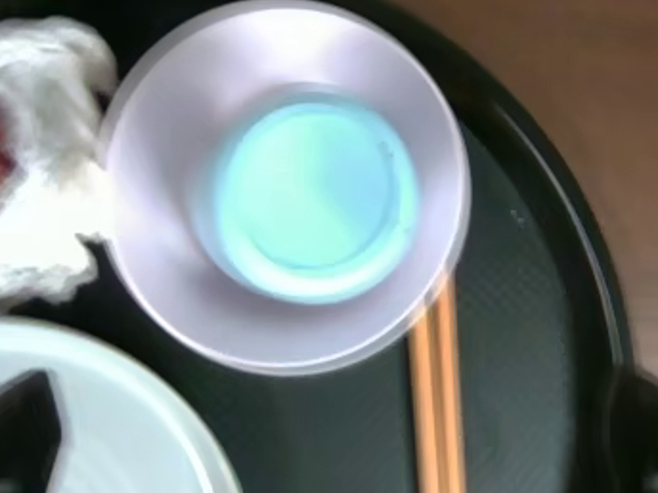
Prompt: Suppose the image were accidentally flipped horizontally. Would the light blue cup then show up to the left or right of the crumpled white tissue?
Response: left

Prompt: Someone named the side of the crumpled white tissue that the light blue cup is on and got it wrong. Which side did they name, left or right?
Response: left

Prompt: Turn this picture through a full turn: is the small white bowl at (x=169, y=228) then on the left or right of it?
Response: left

